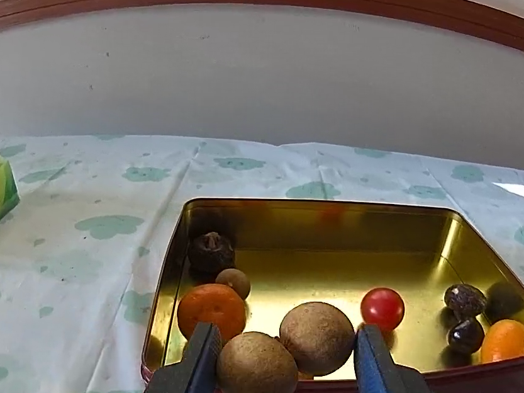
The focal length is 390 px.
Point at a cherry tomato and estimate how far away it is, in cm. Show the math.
Location: (383, 307)
Edges: (363, 297), (402, 318)
Apparent size = sqrt((402 - 363)^2 + (318 - 297)^2) = 44 px
Real size: about 3.0 cm
Distance = focal length * real size / apparent size = 390 * 3.0 / 44 = 26.6 cm
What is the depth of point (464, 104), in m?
0.651
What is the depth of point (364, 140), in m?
0.696
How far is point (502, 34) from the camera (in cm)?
57.0
